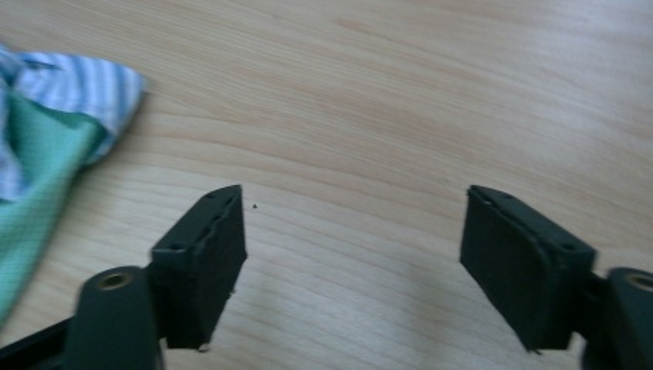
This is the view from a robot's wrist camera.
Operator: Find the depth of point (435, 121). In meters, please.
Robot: 0.159
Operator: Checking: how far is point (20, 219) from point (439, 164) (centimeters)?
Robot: 16.7
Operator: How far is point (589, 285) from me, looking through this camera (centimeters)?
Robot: 6.4
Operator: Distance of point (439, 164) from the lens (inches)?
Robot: 5.7
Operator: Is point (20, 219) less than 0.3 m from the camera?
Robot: yes
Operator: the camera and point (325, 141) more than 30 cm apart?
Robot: no
